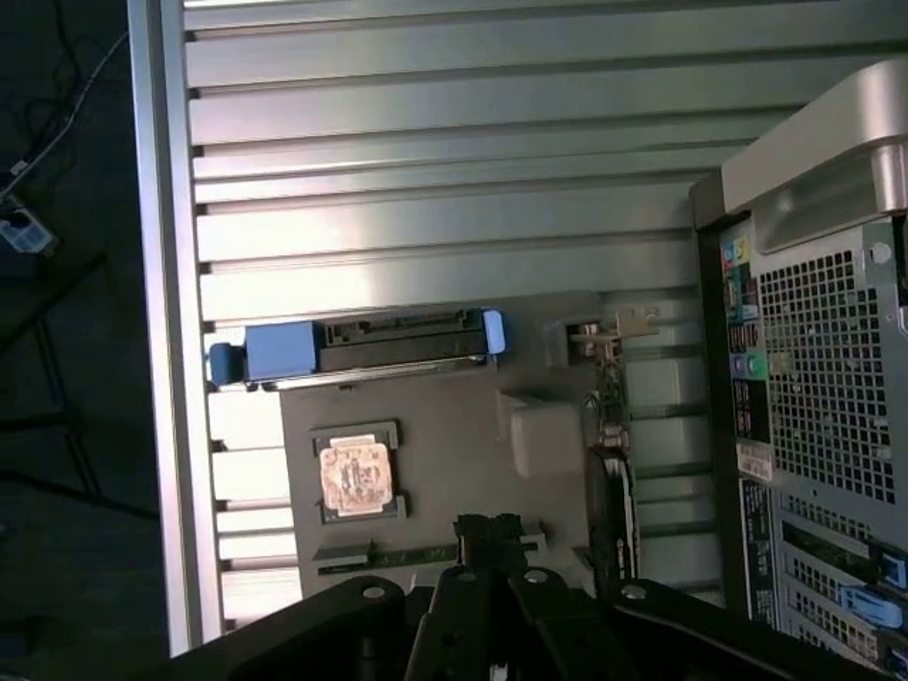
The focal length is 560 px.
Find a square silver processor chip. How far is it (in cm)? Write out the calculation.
Position in the image: (358, 485)
Endpoints: (351, 438), (360, 514)
Apparent size = √((360 - 351)² + (514 - 438)²) = 77 px
Actual size ≈ 4.8 cm
Distance from the camera = focal length · actual size / apparent size = 560 · 4.8 / 77 = 34.9 cm
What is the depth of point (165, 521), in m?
0.370
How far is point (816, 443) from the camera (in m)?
0.278
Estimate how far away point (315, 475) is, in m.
0.362
